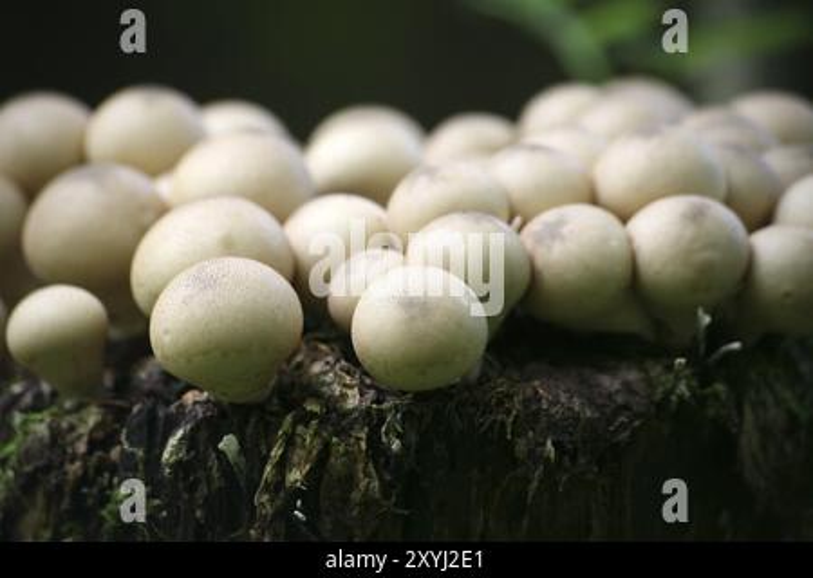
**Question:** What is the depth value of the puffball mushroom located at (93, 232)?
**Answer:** 27.5cm.

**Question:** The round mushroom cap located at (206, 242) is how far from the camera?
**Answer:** 26.0cm.

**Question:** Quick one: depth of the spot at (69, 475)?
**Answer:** 26.8cm.

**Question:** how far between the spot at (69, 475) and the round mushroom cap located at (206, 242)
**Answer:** 5.0cm.

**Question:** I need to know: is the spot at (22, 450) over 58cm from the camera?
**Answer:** No.

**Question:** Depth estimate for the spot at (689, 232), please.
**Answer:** 26.0cm.

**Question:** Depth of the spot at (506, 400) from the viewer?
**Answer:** 25.6cm.

